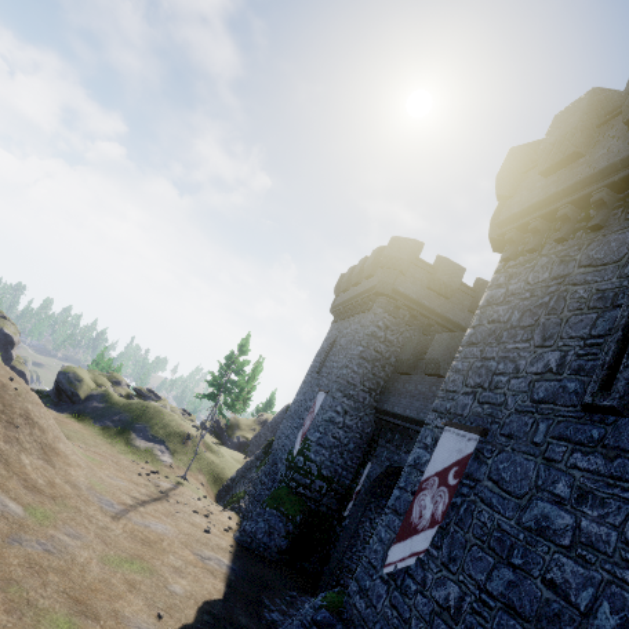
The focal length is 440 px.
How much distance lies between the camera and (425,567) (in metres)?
9.47

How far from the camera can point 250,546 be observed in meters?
19.8

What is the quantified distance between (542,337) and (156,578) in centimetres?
1297

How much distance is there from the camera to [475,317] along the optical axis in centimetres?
1328

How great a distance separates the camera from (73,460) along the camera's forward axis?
1861 cm

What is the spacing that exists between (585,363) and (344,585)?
15856mm

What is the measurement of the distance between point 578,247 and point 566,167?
2690 mm

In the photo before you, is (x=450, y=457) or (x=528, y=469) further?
(x=450, y=457)

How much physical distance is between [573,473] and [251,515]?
17.3 m

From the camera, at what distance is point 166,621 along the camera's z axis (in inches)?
448

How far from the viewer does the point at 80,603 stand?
33.7 feet

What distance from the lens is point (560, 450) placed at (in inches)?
314

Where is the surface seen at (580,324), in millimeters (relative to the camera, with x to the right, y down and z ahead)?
(5174, 235, 9213)

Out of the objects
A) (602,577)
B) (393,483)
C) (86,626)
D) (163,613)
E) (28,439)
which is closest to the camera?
(602,577)

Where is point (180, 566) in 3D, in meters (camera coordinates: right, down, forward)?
(-4.70, 8.76, 14.70)

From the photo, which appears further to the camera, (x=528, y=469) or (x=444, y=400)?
(x=444, y=400)

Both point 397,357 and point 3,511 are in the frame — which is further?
point 397,357

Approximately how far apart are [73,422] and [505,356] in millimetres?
29304

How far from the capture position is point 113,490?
61.0ft

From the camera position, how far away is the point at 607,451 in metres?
7.16

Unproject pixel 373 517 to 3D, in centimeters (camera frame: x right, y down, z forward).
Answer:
(255, 920, 1991)

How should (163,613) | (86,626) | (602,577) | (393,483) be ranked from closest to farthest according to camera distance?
(602,577) → (86,626) → (163,613) → (393,483)

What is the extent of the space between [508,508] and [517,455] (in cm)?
102
